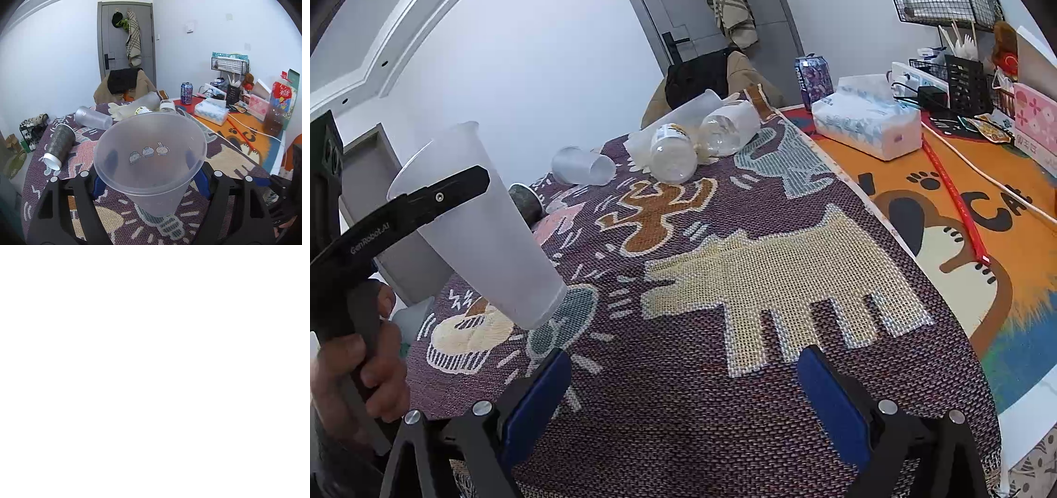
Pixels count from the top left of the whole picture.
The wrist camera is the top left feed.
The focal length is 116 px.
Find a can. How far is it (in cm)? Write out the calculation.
Pixel: (185, 93)
Endpoints: (186, 104), (187, 81)
Apparent size = √((187 − 186)² + (104 − 81)²) = 23 px
Physical size ≈ 12.0 cm
Distance from the camera = focal length × physical size ÷ apparent size = 116 × 12.0 ÷ 23 = 60.5 cm
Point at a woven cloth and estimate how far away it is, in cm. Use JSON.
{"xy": [226, 161], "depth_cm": 25.2}
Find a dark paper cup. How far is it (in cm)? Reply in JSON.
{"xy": [58, 143], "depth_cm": 25.3}
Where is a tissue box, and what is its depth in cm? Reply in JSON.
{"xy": [211, 111], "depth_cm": 42.7}
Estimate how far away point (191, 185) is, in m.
0.215
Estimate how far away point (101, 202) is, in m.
0.179
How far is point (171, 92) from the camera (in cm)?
159.4
